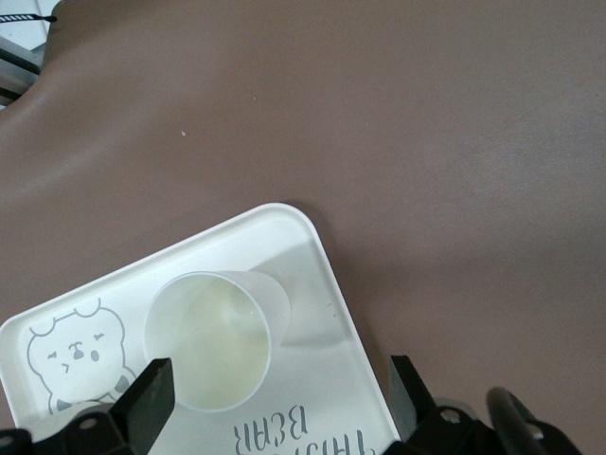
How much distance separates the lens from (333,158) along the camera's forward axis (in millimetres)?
270

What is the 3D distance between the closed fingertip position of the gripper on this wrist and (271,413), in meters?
0.141

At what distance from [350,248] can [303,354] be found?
87mm

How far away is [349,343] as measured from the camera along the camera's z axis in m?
0.265

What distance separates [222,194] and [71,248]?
150 mm

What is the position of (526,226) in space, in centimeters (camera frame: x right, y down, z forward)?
(14.8, -0.2, 24.3)

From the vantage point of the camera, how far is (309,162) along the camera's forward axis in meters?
0.274

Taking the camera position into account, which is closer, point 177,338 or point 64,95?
point 177,338

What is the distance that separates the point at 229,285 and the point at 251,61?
174 mm

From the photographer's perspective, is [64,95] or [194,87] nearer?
[194,87]

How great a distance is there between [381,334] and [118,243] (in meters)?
0.226

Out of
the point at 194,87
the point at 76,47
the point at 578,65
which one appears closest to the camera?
the point at 578,65

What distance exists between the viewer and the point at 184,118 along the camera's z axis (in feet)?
0.964

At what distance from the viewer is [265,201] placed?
28.1 centimetres

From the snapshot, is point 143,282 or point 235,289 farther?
point 143,282

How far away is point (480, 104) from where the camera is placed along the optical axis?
0.249 m

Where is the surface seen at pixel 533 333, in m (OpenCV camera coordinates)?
(0.153, 0.070, 0.243)

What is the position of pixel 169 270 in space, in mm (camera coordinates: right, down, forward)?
(-110, 34, 296)

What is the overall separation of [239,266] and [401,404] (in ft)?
0.584

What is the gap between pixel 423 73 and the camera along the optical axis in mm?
256

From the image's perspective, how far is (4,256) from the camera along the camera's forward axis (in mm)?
333

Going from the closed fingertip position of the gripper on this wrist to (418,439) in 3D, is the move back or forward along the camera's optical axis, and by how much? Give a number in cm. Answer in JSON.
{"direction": "back", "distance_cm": 7.2}

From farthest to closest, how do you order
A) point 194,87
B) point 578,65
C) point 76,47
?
point 76,47, point 194,87, point 578,65

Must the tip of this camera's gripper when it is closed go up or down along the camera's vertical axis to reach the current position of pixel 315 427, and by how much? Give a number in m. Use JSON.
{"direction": "down", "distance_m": 0.087}

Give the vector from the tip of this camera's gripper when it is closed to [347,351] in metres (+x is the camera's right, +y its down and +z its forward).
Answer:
(0.042, 0.029, 0.102)

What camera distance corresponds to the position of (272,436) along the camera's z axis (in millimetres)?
278

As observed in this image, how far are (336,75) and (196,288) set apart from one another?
187 mm
